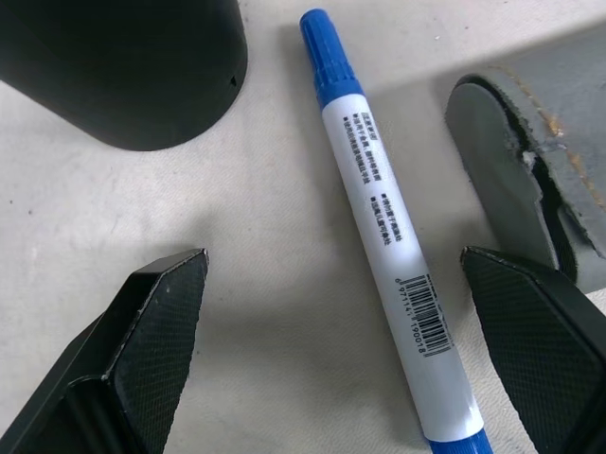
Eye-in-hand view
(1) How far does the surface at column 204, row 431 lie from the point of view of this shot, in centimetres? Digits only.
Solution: 9.6
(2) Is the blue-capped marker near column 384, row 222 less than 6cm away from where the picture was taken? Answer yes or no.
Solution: no
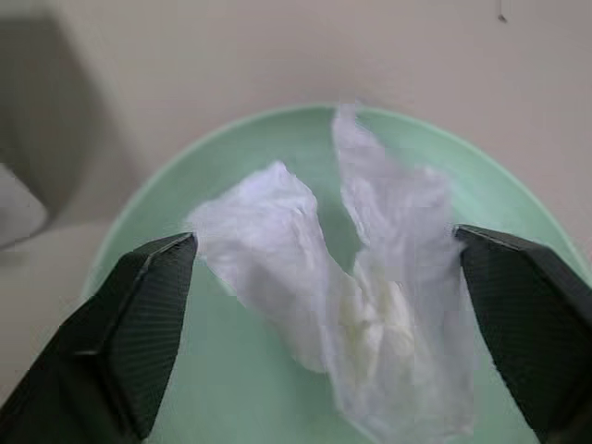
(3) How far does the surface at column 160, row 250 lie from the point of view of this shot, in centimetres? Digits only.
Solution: 8.0
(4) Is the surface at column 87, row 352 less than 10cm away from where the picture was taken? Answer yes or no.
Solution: yes
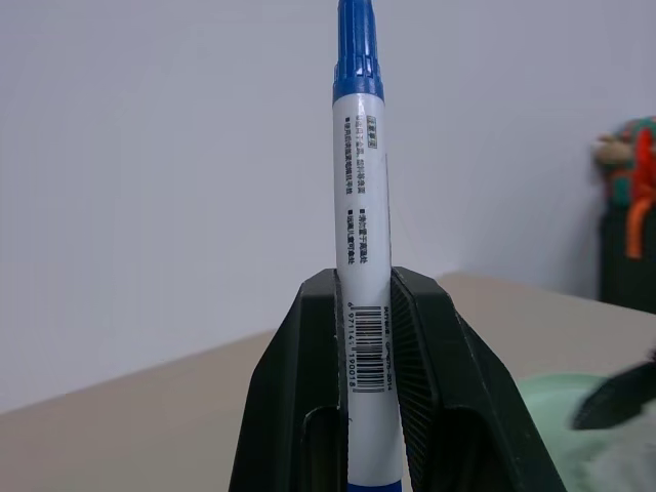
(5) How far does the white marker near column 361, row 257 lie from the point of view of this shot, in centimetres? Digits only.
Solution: 9.0
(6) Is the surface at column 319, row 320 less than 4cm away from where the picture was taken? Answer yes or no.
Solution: no
